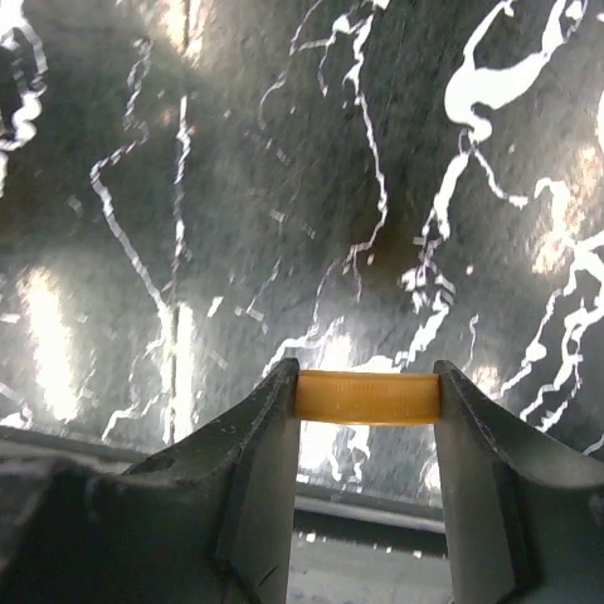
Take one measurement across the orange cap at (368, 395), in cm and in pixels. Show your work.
Actual size ≈ 1.4 cm
Endpoints: (367, 424), (369, 372)
Apparent size = √((369 − 367)² + (424 − 372)²) = 52 px
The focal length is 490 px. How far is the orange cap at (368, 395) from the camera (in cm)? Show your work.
Distance = focal length × actual size / apparent size = 490 × 1.4 / 52 = 13.2 cm
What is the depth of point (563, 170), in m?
0.138
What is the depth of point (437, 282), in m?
0.162
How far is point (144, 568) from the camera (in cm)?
5.4
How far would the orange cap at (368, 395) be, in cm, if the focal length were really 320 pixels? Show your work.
Distance = focal length × actual size / apparent size = 320 × 1.4 / 52 = 8.6 cm
